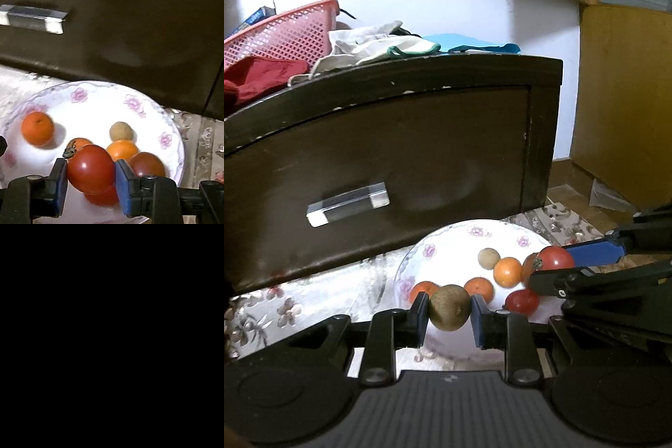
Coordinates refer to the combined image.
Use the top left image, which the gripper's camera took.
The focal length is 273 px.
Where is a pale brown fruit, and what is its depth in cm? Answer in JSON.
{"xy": [121, 132], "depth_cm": 27.2}
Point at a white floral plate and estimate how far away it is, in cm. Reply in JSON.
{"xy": [100, 93], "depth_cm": 31.5}
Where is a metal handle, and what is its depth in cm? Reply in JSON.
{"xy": [29, 20], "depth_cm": 29.5}
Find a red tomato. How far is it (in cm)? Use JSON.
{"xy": [91, 168], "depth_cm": 12.6}
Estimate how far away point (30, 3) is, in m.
0.300
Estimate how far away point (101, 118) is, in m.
0.306
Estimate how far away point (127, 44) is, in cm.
29.7
